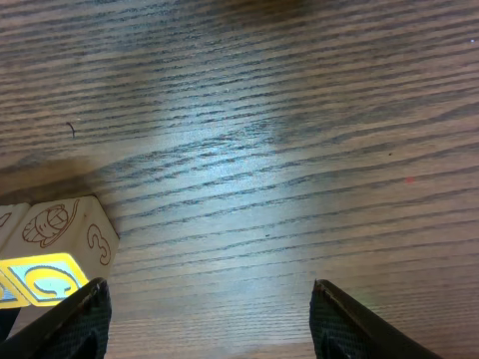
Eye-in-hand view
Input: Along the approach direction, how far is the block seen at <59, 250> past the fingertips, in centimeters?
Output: 1.8 cm.
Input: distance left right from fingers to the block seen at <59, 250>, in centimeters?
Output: Left by 5.1 cm.
